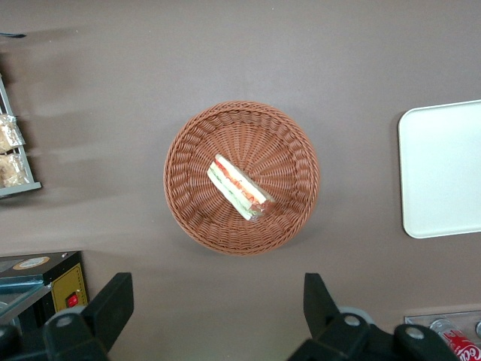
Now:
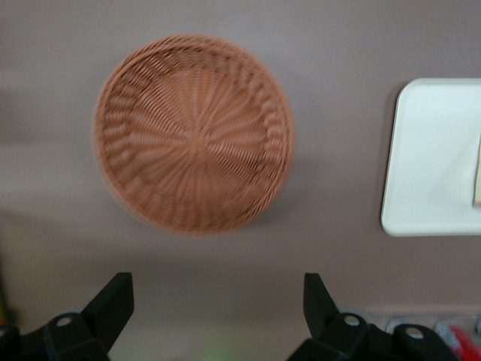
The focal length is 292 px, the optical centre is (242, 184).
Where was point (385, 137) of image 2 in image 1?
[394, 157]
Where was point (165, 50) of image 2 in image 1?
[213, 115]
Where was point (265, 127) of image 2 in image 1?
[294, 161]
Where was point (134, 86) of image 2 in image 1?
[190, 143]
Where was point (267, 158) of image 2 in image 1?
[299, 185]
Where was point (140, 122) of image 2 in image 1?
[196, 170]
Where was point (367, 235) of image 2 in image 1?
[394, 242]
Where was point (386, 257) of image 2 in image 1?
[415, 260]
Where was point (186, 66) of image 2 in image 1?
[227, 124]
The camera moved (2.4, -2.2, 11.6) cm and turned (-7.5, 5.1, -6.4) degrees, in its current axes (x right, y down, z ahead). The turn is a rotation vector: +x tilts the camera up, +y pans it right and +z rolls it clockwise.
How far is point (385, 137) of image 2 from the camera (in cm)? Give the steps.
In image 1: (394, 157)
Lens distortion: small
With the camera's turn undone = (394, 157) rotated by (7.5, -5.1, 6.4) degrees = (369, 135)
Disparity in x = 369 - 385 = -16 px
Pixels from centre = 369 - 242 = 127 px
Depth = (focal length * move right - pixels from centre * move ahead) / disparity = (292 * 2.4 - 127 * 11.6) / (-16) = (700.8 - 1473.2) / (-16) = -772.4 / (-16) = 48.3 cm
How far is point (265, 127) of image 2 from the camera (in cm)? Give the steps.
In image 1: (294, 161)
Lens distortion: small
With the camera's turn undone = (294, 161) rotated by (7.5, -5.1, 6.4) degrees = (273, 127)
Disparity in x = 273 - 265 = 8 px, too small to triangulate
Estimated depth ~ 46.5 cm
